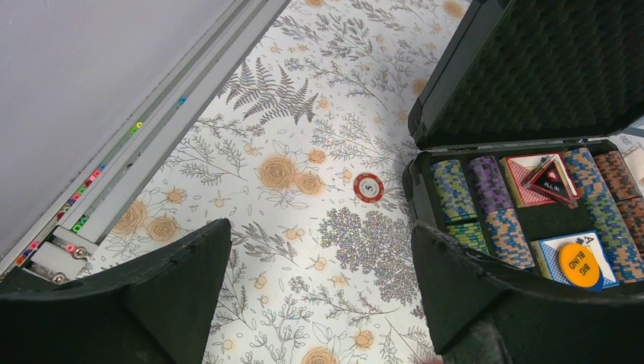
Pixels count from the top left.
left or right from the fingertips to the floral cloth near (301, 127):
left
fingertip-to-red chip near (367, 183) distance:
275 mm
the floral cloth near (301, 127) offset from the gripper tips along pointing direction:
253 mm
